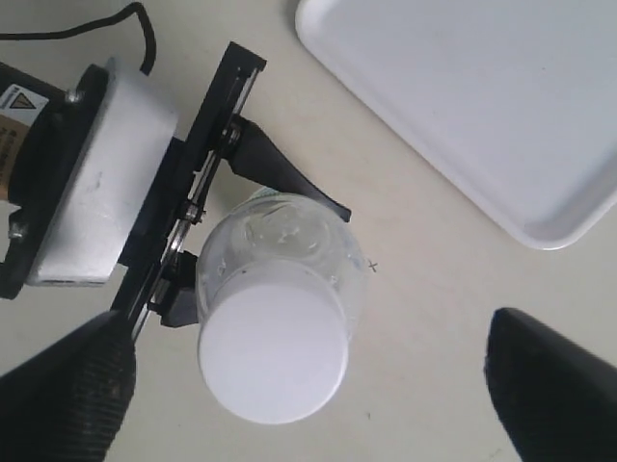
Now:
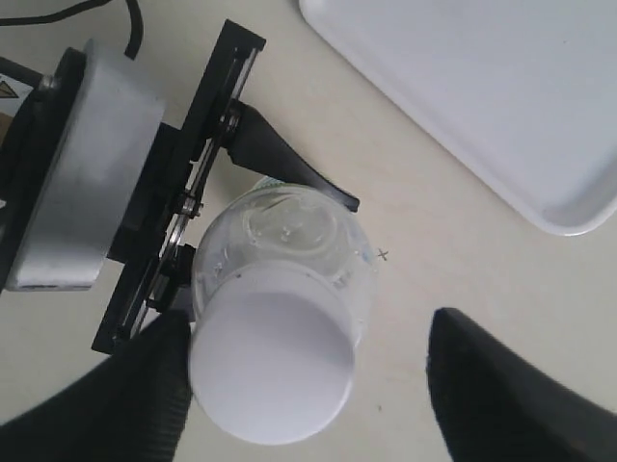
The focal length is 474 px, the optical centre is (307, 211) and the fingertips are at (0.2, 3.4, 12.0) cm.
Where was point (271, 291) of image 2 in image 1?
[272, 285]
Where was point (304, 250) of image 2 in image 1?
[299, 257]
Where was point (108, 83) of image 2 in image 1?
[129, 97]
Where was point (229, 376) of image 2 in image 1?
[234, 360]
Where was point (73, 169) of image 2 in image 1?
[95, 174]
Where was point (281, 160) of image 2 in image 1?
[279, 171]
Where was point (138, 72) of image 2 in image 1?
[155, 88]
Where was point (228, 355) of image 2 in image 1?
[233, 341]
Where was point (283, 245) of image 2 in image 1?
[281, 250]
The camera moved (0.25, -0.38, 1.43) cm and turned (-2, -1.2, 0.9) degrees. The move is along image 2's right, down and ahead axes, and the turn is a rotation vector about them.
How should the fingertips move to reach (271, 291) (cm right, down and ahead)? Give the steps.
Same point in image 1: (272, 285)
Lens distortion: small
Corrected for the turn = (272, 285) rotated by (2, 1.2, -0.9) degrees = (283, 269)
Disparity in y = 269 - 291 = -22 px
Pixels from centre = 269 - 211 = 58 px
Depth = (focal length · move down - pixels from centre · move ahead) / disparity = (474 · (-0.38) - 58 · 1.43) / (-22) = (-180.12 - 82.94) / (-22) = -263.06 / (-22) = 12.0 cm
Right of the camera = (x - centre x) · depth / focal length = (271 - 307) · 12.0 / 474 = -0.9 cm
Down from the camera = (y - centre y) · depth / focal length = (291 - 211) · 12.0 / 474 = 2.0 cm
From the fingertips = (right, down, depth) - fingertips = (-0.9, 2.0, 12.0) - (0.2, 3.4, 12.0) = (-1.1, -1.4, 0.0) cm
Would closing now pinch that exact spot? maybe
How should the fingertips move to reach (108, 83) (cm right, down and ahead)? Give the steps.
Same point in image 1: (129, 97)
Lens distortion: small
Corrected for the turn = (129, 97) rotated by (2, 1.2, -0.9) degrees = (137, 83)
Disparity in x = 137 - 108 = 29 px
Pixels from centre = 137 - 307 = -170 px
Depth = (focal length · move right - pixels from centre · move ahead) / disparity = (474 · 0.25 - (-170) · 1.43) / 29 = (118.5 - (-243.1)) / 29 = 361.6 / 29 = 12.5 cm
Right of the camera = (x - centre x) · depth / focal length = (108 - 307) · 12.5 / 474 = -5.2 cm
Down from the camera = (y - centre y) · depth / focal length = (83 - 211) · 12.5 / 474 = -3.4 cm
From the fingertips = (right, down, depth) - fingertips = (-5.2, -3.4, 12.5) - (0.2, 3.4, 12.0) = (-5.4, -6.8, 0.5) cm
Would closing now pinch that exact spot? no
